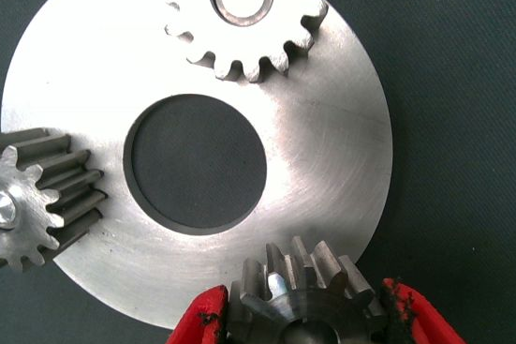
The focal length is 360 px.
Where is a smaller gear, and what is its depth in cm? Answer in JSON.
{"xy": [33, 197], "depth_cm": 10.2}
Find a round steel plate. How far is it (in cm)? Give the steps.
Location: (95, 61)
Opposite edges: (89, 165), (370, 60)
Size in the image = sqrt((370 - 89)**2 + (165 - 60)**2) = 300 px
True size ~ 10.3 cm
Depth = focal length * true size / size in the image = 360 * 10.3 / 300 = 12.4 cm
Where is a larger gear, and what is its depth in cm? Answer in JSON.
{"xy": [254, 34], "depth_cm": 9.0}
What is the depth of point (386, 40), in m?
0.122
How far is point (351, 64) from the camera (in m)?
0.117
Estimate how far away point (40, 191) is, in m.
0.101
